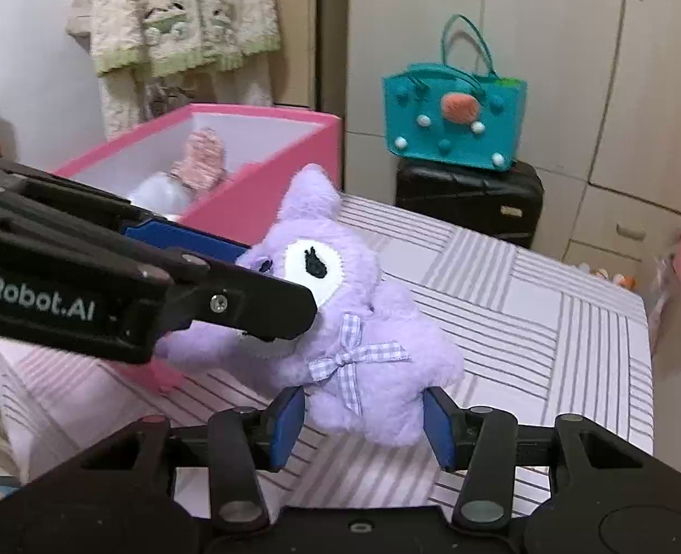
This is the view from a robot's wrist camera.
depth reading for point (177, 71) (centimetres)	87.6
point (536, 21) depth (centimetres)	75.3
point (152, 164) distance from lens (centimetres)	41.6
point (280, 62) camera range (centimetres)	117.5
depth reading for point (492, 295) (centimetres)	33.8
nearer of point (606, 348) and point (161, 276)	point (161, 276)
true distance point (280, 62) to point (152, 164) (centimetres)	94.2
